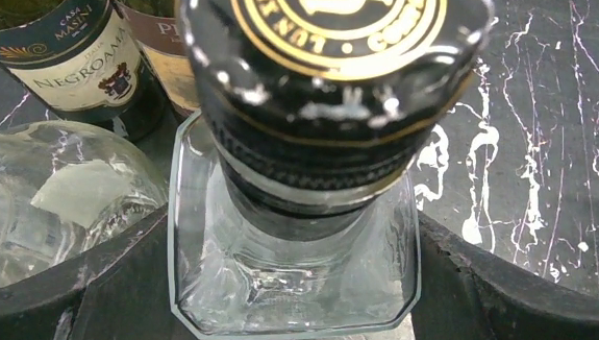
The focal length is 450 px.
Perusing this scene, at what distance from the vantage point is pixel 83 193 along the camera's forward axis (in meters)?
0.155

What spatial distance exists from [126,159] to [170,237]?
0.234ft

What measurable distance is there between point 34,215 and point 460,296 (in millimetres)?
128

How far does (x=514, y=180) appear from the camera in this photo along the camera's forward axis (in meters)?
0.330

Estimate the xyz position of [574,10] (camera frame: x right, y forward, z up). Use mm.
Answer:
(236, 378, 136)

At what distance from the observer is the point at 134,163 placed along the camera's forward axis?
0.606ft

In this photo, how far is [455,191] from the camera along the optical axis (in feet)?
1.073

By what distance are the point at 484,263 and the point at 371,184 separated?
43mm

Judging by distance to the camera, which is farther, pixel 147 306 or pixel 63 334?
pixel 147 306

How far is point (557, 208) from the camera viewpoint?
32.4cm

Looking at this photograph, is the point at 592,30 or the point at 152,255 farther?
the point at 592,30

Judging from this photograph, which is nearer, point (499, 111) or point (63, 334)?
point (63, 334)

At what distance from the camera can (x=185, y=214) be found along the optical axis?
11.8 centimetres

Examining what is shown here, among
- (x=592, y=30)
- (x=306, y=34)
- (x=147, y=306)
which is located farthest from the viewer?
(x=592, y=30)

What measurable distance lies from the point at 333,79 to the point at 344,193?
2.3 cm

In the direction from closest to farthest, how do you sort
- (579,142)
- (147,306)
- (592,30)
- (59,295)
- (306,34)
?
(306,34) < (59,295) < (147,306) < (579,142) < (592,30)

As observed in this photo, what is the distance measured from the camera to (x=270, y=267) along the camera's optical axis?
0.112m

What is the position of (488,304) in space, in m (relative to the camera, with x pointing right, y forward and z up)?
(0.034, 0.082, -0.024)

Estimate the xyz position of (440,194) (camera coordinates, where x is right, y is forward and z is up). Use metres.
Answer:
(0.102, 0.326, -0.018)

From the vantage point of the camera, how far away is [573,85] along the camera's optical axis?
0.356 meters

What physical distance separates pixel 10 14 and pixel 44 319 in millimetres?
172

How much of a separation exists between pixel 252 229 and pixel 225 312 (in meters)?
0.022

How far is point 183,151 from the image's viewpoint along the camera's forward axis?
0.403 feet
